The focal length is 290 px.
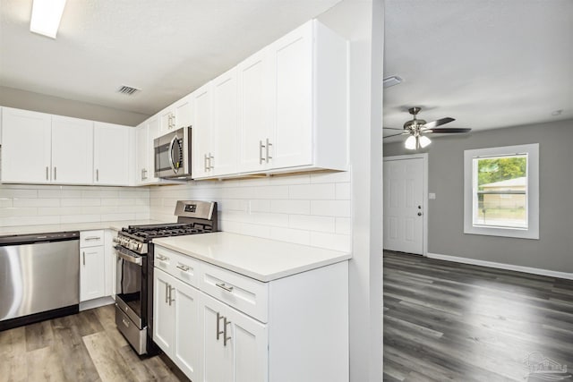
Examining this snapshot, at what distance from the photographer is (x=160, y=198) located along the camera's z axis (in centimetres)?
397

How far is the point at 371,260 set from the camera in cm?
164

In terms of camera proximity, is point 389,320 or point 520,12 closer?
point 520,12

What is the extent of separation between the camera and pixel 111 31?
6.98ft

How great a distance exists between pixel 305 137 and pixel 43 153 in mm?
3114

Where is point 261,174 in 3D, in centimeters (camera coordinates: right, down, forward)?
(-18, -12, 216)

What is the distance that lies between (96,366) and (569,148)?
6.26m

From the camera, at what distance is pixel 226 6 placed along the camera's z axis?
187 cm

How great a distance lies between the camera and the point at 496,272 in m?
4.62

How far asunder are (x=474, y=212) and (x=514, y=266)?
40.4 inches

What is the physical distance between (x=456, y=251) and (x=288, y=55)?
17.0 ft

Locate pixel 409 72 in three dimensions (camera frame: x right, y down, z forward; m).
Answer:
(1.21, -1.17, 2.85)

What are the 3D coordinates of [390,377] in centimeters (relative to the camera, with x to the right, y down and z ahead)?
(71, 127, 197)

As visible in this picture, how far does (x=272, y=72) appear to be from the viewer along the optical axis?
1758 millimetres

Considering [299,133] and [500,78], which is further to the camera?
[500,78]

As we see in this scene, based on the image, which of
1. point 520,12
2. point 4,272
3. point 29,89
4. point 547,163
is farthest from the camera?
point 547,163

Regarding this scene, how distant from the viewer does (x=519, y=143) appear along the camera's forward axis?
4699 millimetres

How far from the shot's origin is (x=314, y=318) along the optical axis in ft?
4.85

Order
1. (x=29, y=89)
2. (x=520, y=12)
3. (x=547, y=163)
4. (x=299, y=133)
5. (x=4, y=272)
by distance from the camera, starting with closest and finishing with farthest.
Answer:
(x=299, y=133) → (x=520, y=12) → (x=4, y=272) → (x=29, y=89) → (x=547, y=163)

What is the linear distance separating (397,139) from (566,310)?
3.69m

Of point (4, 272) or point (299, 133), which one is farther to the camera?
point (4, 272)

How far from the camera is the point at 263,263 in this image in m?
1.49

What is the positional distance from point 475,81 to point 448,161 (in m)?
2.65
